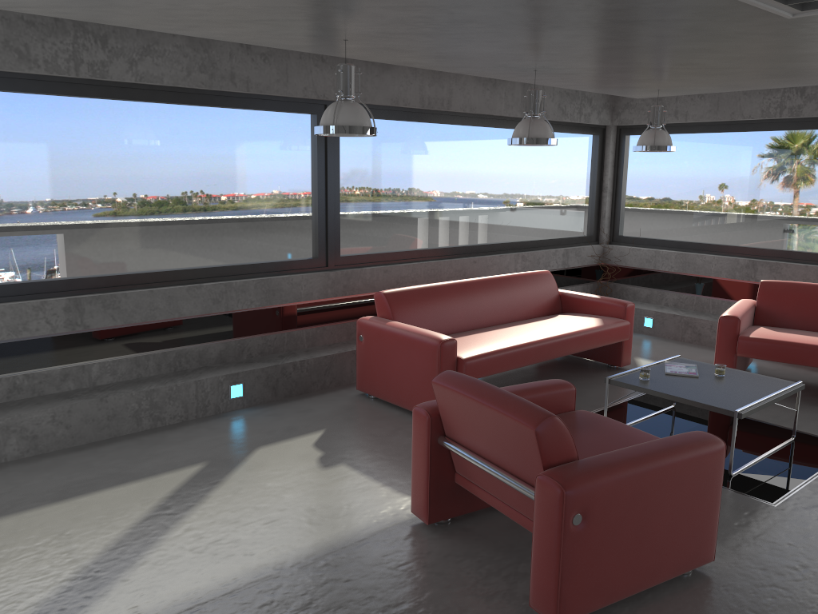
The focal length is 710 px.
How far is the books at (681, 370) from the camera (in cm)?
534.3
